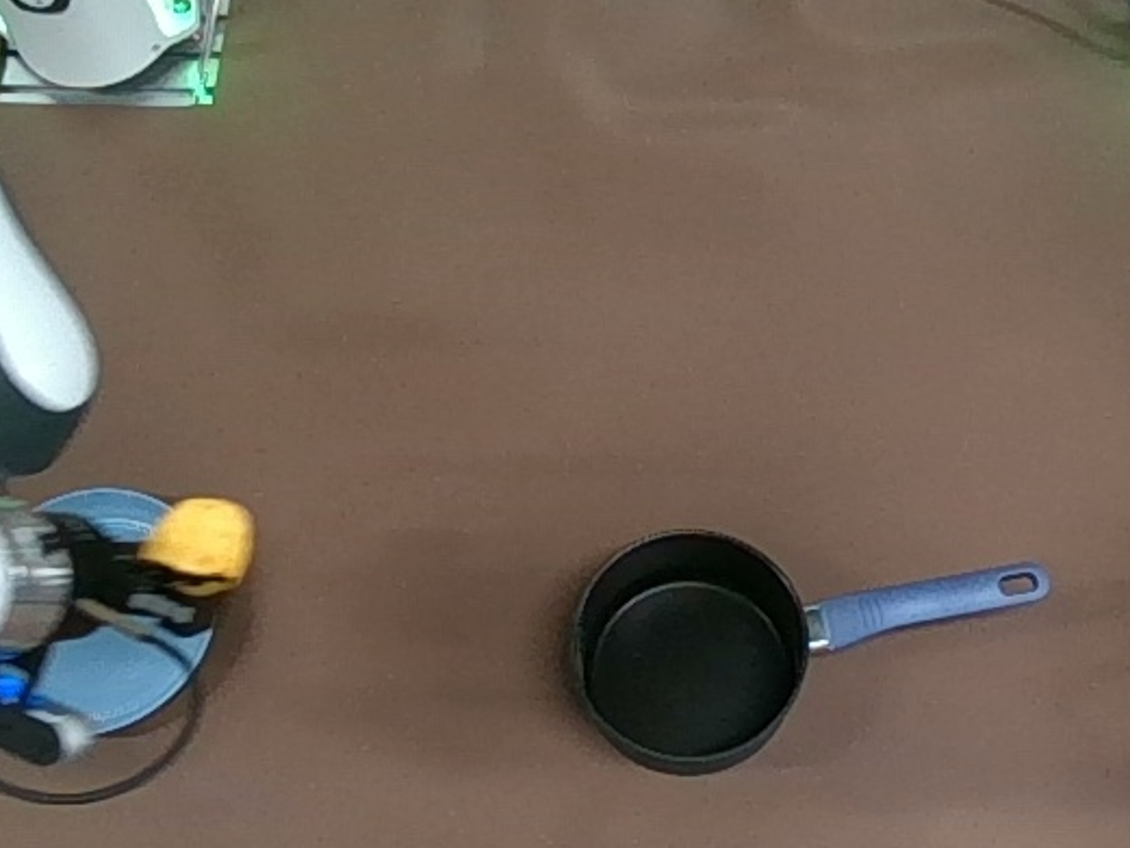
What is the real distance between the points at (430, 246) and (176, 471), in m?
0.286
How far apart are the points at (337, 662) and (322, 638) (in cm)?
2.4
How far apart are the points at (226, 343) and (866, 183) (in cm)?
56.1
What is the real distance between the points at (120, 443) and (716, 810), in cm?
56.6
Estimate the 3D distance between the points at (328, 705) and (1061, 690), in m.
0.560
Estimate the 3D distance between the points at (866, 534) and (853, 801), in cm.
21.4
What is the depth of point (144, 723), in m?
1.062
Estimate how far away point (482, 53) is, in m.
1.258
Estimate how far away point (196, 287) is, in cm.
119.1
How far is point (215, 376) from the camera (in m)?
1.170
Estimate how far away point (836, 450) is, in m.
1.147
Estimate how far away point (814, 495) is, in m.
1.133
